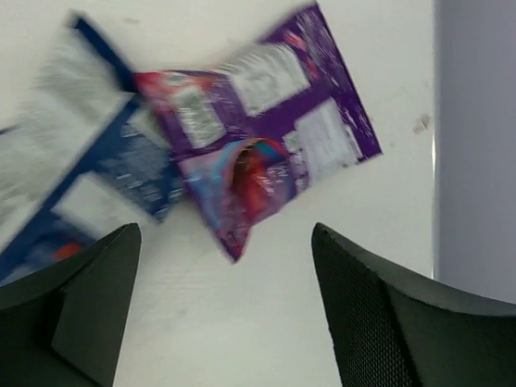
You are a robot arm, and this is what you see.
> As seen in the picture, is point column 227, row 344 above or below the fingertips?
Below.
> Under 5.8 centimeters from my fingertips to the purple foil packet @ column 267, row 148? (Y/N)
N.
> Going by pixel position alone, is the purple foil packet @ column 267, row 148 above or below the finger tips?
Above.
